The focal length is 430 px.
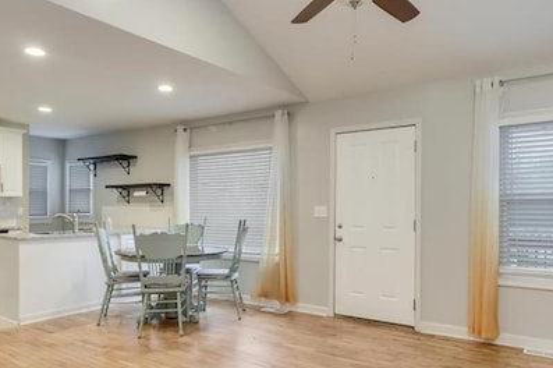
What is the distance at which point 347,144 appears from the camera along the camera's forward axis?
472cm

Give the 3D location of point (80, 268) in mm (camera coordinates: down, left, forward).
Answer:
(972, 2211, 5052)

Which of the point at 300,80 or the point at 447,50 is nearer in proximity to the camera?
the point at 447,50

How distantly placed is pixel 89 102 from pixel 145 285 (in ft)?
7.56

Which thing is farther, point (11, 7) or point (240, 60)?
point (240, 60)

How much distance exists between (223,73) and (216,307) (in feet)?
8.96

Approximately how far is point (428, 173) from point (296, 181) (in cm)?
158

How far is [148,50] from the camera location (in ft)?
11.5

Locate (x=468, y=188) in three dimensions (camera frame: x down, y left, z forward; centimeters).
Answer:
(5, -176, 384)

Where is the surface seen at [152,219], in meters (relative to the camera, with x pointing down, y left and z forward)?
(0.55, 1.82, 6.58)

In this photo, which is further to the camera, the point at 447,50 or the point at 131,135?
the point at 131,135

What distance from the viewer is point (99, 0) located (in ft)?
9.81

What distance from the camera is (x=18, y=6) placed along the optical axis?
9.19ft

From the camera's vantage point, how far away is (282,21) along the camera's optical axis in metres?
3.89

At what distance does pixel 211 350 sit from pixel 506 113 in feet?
10.7

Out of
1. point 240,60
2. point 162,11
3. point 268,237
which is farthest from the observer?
point 268,237

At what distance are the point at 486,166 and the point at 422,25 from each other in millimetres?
1294

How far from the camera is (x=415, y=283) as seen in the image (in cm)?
412

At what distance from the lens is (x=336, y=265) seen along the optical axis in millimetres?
4726

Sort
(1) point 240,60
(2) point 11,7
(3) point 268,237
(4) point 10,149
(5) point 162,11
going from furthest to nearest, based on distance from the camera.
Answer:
(4) point 10,149 > (3) point 268,237 > (1) point 240,60 > (5) point 162,11 > (2) point 11,7

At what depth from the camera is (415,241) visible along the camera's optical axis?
13.6 feet

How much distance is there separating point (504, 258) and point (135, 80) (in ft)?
12.4

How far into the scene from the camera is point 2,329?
4.28 m
